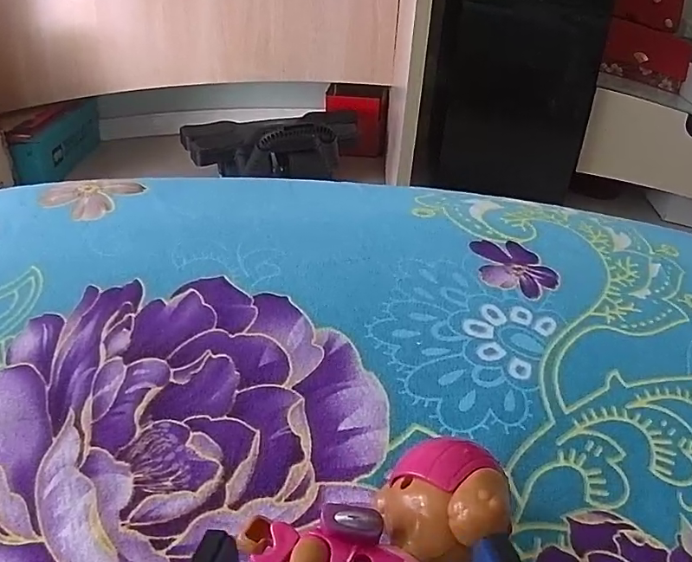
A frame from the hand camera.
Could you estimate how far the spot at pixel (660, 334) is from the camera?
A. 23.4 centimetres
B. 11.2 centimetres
A.
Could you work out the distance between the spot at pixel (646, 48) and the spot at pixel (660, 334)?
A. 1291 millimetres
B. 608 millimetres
A.
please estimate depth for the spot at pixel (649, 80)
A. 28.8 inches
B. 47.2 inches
B.
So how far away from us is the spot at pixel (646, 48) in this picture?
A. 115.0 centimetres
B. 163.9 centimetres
A.
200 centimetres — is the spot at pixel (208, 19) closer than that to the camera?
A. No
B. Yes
B.
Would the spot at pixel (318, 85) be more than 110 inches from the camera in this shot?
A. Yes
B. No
B.
